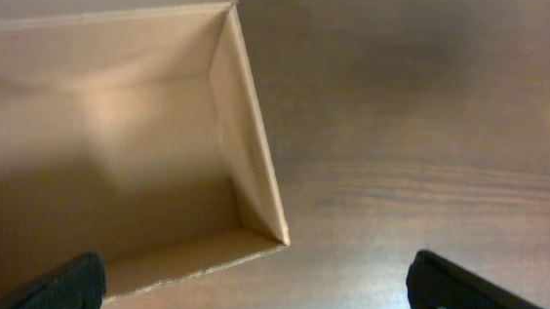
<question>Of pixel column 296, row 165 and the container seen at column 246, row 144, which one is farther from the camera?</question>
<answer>pixel column 296, row 165</answer>
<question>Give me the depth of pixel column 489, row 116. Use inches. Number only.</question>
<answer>14.2</answer>
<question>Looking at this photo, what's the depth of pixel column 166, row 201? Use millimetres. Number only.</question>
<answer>249</answer>
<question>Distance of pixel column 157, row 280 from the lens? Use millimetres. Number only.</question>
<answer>154</answer>
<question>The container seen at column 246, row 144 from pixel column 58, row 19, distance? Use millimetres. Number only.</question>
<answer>119</answer>
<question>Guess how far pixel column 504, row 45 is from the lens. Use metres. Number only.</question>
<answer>0.381</answer>
